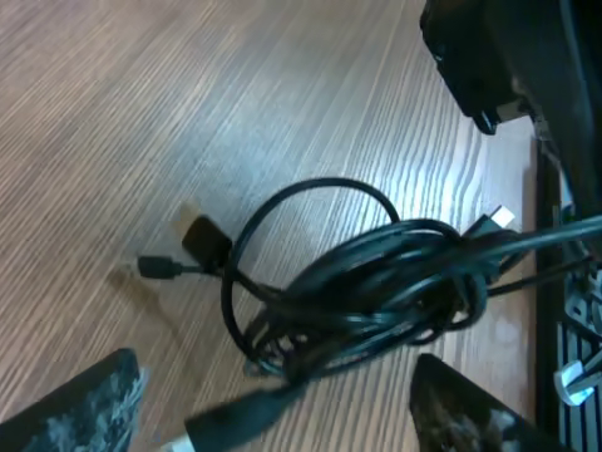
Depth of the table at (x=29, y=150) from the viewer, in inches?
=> About 8.5 in.
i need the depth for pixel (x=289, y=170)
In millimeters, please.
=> About 299 mm.
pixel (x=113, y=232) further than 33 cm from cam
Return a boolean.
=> False
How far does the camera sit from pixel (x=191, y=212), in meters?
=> About 0.251 m.
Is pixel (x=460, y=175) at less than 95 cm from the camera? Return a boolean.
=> True
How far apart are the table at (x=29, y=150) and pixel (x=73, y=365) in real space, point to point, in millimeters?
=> About 119 mm.
